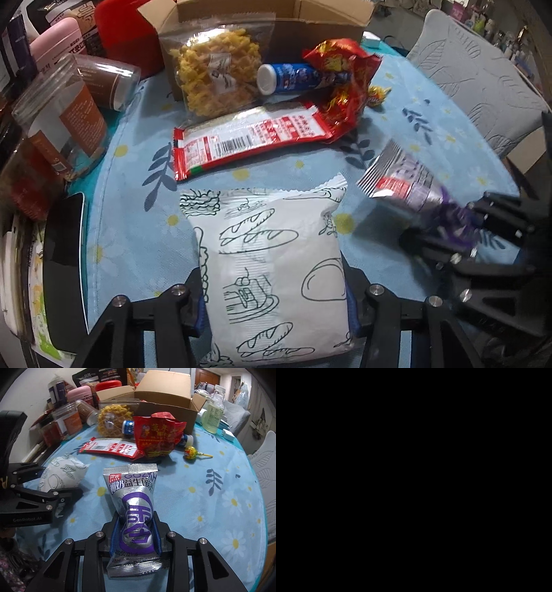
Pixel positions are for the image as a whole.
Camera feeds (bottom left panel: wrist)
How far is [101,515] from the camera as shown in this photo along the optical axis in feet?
0.416

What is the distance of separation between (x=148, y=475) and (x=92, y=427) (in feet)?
0.960

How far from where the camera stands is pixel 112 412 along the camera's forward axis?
7.25 inches

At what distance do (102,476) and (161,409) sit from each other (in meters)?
0.172

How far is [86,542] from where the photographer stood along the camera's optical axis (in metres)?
0.062

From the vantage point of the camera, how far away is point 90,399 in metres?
0.293

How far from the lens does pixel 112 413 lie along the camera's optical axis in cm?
18.5

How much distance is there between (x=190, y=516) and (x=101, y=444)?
0.208m

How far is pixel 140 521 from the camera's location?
83 millimetres

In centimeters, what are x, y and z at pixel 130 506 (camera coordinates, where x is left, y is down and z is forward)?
(0.4, 1.7, 9.0)

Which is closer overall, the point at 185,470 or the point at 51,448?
the point at 185,470

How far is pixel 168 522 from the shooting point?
0.119 m

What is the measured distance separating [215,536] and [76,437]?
0.387 metres

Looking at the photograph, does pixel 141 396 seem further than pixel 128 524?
Yes

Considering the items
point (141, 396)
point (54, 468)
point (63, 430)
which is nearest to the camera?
point (54, 468)

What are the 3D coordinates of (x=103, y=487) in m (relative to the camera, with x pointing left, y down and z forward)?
(0.047, 0.002, 0.153)

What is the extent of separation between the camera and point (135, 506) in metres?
0.089
